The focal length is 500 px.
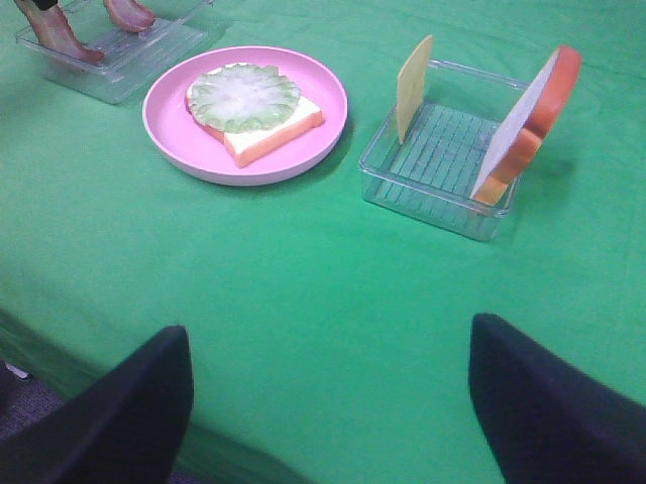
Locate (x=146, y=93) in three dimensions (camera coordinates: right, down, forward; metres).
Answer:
(-0.194, -0.144, 0.559)

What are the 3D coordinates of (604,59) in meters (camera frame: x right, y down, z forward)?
(0.347, -0.203, 0.630)

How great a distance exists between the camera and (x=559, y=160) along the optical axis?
1.676ft

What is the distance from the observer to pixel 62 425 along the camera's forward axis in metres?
0.077

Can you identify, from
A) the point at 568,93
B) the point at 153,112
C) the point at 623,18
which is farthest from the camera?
the point at 623,18

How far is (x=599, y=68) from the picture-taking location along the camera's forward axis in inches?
24.35

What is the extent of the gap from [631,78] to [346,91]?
0.342 metres

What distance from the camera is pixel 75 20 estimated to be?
2.110ft

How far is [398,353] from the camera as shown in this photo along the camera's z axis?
14.59 inches

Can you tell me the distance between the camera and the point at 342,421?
1.109 ft

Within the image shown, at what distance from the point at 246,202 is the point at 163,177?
0.281 ft

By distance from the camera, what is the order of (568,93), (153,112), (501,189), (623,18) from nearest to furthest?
(568,93), (501,189), (153,112), (623,18)

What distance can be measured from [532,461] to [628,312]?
0.370m

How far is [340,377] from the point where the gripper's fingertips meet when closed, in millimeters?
250

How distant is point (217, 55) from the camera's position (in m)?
0.571

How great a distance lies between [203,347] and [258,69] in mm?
325

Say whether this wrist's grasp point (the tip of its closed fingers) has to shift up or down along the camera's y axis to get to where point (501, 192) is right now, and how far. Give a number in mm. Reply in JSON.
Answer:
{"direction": "up", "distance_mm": 58}

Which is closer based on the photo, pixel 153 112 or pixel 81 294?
pixel 81 294

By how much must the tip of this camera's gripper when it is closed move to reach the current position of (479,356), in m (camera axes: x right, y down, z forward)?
(0.035, -0.002, -0.007)

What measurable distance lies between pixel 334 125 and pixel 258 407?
285 mm

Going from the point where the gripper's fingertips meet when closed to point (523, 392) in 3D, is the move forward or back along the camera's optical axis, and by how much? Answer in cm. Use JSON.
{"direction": "back", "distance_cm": 2.7}

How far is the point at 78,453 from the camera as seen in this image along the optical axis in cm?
6.9

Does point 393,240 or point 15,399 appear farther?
point 15,399

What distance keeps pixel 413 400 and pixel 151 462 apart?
282 mm

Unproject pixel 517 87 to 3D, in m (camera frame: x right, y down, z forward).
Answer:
(0.200, -0.141, 0.523)

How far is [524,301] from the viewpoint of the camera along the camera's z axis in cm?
40.2
